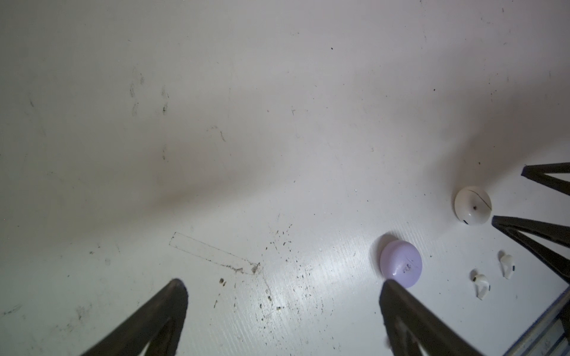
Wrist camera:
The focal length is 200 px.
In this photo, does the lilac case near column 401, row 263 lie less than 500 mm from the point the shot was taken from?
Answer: yes
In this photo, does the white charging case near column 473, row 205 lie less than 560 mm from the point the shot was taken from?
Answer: yes
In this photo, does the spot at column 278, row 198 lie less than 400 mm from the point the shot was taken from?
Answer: yes
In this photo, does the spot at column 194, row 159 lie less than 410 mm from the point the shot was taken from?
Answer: yes
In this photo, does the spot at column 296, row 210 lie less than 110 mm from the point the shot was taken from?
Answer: no
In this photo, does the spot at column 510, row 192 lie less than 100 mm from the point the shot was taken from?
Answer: no
